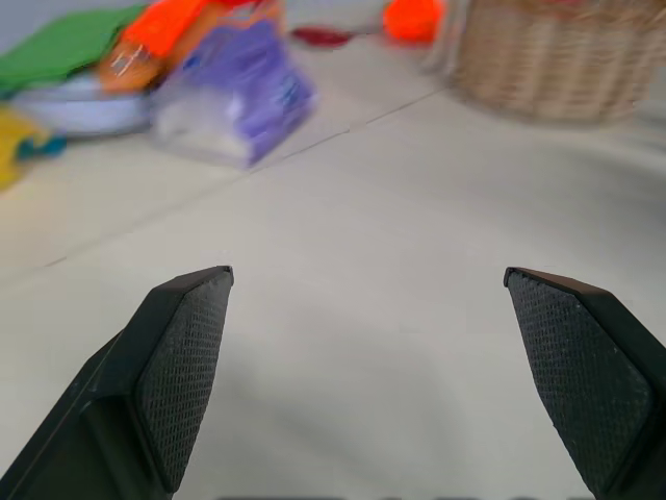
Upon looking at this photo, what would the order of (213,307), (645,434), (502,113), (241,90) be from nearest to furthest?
1. (645,434)
2. (213,307)
3. (241,90)
4. (502,113)

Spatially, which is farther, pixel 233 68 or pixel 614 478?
pixel 233 68

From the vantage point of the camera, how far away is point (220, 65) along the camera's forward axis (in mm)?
307

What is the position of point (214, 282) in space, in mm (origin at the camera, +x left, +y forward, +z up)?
(26, 91, -7)

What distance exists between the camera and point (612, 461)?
2.53 inches

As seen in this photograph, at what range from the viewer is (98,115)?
0.319 m

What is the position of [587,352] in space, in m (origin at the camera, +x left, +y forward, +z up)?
(-0.044, 0.071, -0.018)

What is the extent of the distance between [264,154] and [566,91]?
0.286m

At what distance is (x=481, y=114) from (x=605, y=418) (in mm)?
381

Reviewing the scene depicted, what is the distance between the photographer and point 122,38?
328 mm

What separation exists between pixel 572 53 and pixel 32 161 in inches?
18.05

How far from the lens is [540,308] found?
0.087m

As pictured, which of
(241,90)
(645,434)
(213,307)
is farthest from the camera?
(241,90)

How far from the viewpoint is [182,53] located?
1.121 feet

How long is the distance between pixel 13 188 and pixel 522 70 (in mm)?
438

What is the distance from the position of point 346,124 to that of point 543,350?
0.324 meters

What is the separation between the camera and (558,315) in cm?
8.0

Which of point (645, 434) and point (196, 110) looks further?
point (196, 110)

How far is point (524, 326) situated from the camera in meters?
0.095

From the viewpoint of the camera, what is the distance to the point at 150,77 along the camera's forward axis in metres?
0.330

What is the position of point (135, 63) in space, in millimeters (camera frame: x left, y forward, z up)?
(158, 324, 150)

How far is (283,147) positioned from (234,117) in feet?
0.177

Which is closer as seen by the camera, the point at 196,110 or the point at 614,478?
the point at 614,478
